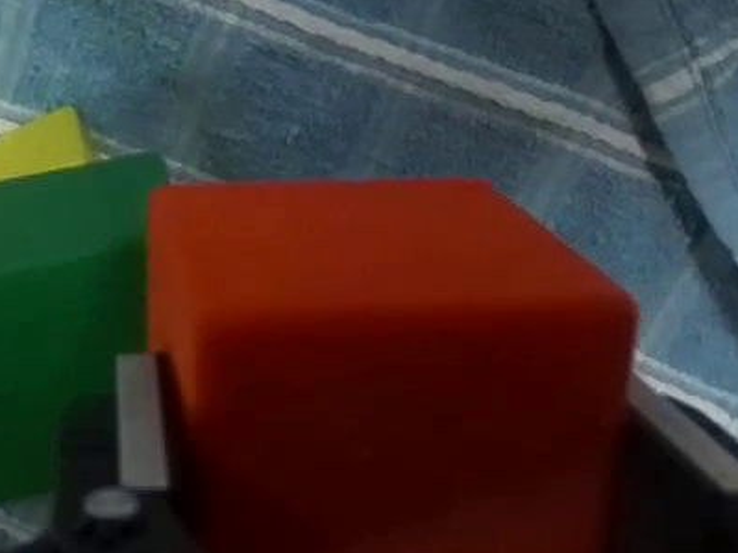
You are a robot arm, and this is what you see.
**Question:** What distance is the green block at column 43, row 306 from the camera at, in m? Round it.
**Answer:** 0.22m

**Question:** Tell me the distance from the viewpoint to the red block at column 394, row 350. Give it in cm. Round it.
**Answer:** 14cm

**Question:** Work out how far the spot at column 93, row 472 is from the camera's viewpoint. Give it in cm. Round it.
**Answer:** 13cm

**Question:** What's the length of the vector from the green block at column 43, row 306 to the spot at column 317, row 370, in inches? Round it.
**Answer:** 4in

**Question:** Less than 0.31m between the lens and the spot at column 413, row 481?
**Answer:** Yes

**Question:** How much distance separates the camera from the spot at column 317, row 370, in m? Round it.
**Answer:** 0.14m

